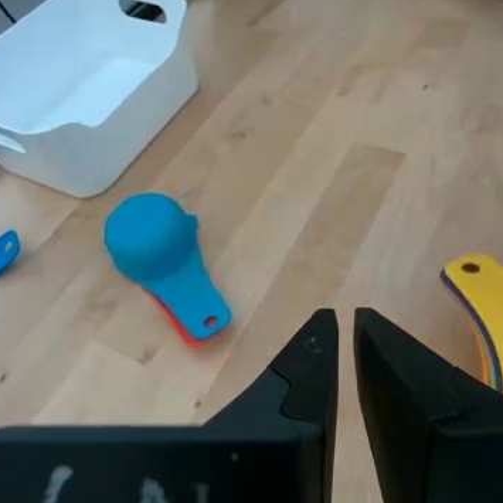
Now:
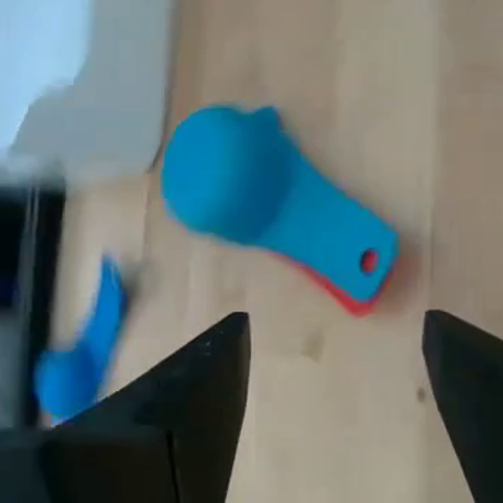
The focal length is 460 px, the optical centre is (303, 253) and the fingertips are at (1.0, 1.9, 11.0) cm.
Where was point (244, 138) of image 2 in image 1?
[176, 225]
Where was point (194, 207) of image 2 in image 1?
[123, 248]
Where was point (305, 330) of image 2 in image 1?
[146, 345]
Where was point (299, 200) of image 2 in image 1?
[183, 273]
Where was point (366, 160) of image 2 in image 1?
[231, 272]
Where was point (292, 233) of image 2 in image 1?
[170, 288]
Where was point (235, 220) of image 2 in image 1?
[144, 267]
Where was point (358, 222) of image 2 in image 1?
[213, 300]
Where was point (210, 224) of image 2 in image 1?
[127, 262]
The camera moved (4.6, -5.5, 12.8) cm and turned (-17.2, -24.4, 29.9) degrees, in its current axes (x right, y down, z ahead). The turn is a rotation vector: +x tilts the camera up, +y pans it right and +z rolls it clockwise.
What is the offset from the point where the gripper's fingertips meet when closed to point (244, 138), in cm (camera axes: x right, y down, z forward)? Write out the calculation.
In image 1: (176, 225)
Lens distortion: small
Without the rotation = (176, 225) rotated by (17.2, 24.4, -29.9) degrees = (333, 106)
Disparity in x = 333 - 244 = 89 px
Pixels from centre = 333 - 303 = 30 px
Depth = (focal length × move right - pixels from centre × move ahead) / disparity = (460 × 4.6 - 30 × 12.8) / 89 = (2116 - 384) / 89 = 1732 / 89 = 19.5 cm
Right of the camera = (x - centre x) × depth / focal length = (244 - 303) × 19.5 / 460 = -2.5 cm
Down from the camera = (y - centre y) × depth / focal length = (138 - 253) × 19.5 / 460 = -4.9 cm
Offset = (right, down, depth) - fingertips = (-2.5, -4.9, 19.5) - (1.0, 1.9, 11.0) = (-3.5, -6.8, 8.5) cm
Between the fingers? no
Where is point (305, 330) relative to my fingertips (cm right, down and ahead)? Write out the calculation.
In image 1: (146, 345)
Lens distortion: small
Without the rotation = (146, 345) rotated by (17.2, 24.4, -29.9) degrees = (369, 221)
Disparity in y = 221 - 330 = -109 px
Pixels from centre = 221 - 253 = -32 px
Depth = (focal length × move down - pixels from centre × move ahead) / disparity = (460 × (-5.5) - (-32) × 12.8) / (-109) = (-2530 - (-409.6)) / (-109) = -2120.4 / (-109) = 19.5 cm
Right of the camera = (x - centre x) × depth / focal length = (305 - 303) × 19.5 / 460 = 0.1 cm
Down from the camera = (y - centre y) × depth / focal length = (330 - 253) × 19.5 / 460 = 3.3 cm
Offset = (right, down, depth) - fingertips = (0.1, 3.3, 19.5) - (1.0, 1.9, 11.0) = (-0.9, 1.4, 8.5) cm
Between the fingers? no
